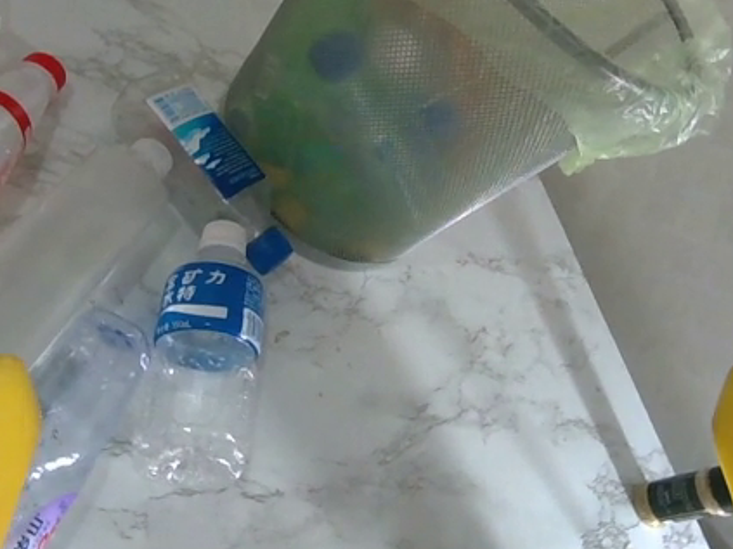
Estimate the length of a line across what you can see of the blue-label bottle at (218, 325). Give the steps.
True size ≈ 16.0 cm
Opposite edges: (175, 483), (245, 231)
Apparent size = √((245 − 175)² + (483 − 231)²) = 262 px
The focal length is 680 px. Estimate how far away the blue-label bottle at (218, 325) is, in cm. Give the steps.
Depth = focal length × true size ÷ apparent size = 680 × 16.0 ÷ 262 = 41.5 cm
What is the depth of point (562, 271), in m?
0.748
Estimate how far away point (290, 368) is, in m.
0.480
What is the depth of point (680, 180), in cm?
75.9
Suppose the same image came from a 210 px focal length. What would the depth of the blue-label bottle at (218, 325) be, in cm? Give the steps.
Depth = focal length × true size ÷ apparent size = 210 × 16.0 ÷ 262 = 12.8 cm
